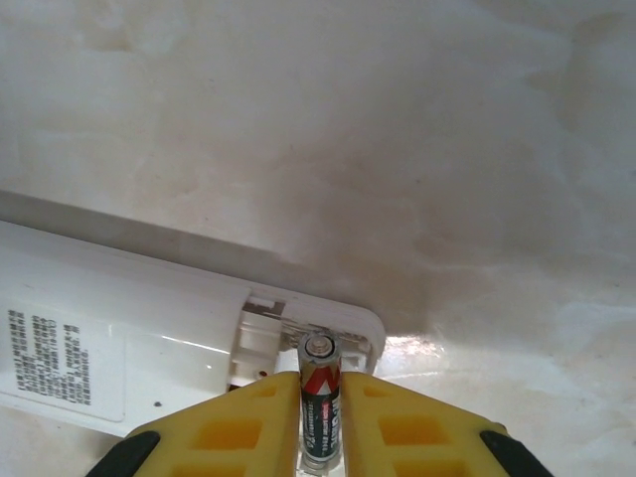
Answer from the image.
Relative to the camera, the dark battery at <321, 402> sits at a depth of 8.9 cm.
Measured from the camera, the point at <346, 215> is 9.5 cm away.
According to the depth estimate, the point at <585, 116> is 8.2 cm from the camera.
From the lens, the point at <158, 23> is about 8.6 cm away.
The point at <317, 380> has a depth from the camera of 8.5 cm.
